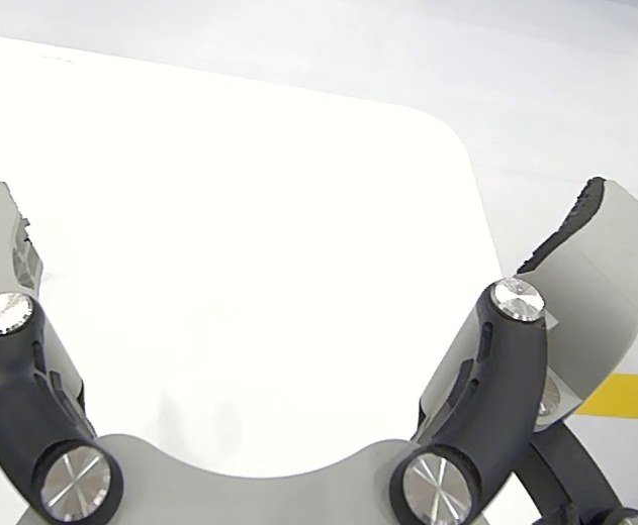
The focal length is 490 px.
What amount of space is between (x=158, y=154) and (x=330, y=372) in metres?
0.198

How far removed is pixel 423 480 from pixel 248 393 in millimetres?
227

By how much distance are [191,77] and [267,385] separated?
27.0 centimetres

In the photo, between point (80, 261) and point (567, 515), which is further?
point (80, 261)

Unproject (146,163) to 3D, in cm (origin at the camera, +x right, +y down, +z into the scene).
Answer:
(-13.6, -6.9, 34.5)

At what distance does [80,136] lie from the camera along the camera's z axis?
34.4 centimetres

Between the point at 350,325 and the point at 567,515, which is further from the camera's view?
the point at 350,325

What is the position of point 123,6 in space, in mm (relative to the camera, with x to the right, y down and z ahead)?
(-688, -844, 1460)

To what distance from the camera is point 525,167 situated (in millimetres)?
1499

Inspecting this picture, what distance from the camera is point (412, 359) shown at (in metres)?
0.312

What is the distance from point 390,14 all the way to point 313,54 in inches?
18.83

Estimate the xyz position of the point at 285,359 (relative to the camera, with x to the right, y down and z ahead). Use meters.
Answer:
(-0.026, 0.057, 0.295)

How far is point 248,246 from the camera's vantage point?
32.7cm

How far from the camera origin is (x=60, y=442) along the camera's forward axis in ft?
0.230

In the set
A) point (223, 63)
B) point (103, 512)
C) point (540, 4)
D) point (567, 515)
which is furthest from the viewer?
point (540, 4)

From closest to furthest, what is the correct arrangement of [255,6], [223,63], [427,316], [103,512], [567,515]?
[103,512] < [567,515] < [427,316] < [223,63] < [255,6]

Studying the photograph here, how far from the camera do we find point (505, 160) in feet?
4.911

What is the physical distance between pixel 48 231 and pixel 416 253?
24.7 cm

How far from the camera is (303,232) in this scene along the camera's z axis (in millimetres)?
344

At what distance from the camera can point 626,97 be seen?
1866mm

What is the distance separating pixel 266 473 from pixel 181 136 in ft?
0.784

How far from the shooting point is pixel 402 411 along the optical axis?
0.295m

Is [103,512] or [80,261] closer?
[103,512]
